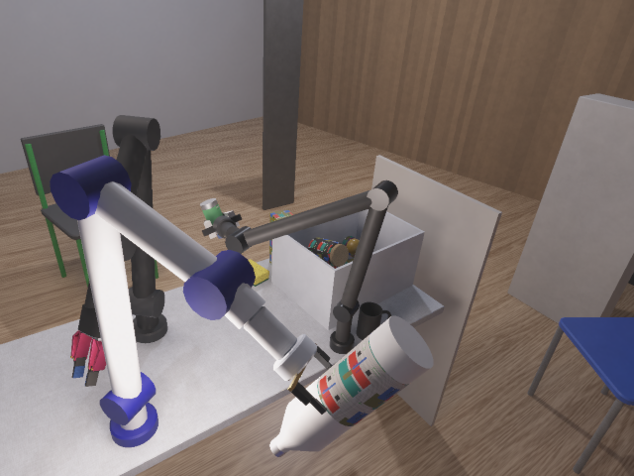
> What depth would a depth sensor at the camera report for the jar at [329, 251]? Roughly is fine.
1.4 m
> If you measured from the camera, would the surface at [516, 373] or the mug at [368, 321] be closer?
the mug at [368, 321]
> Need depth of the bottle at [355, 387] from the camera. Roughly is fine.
0.6 m
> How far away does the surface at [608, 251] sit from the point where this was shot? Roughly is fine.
2.2 m
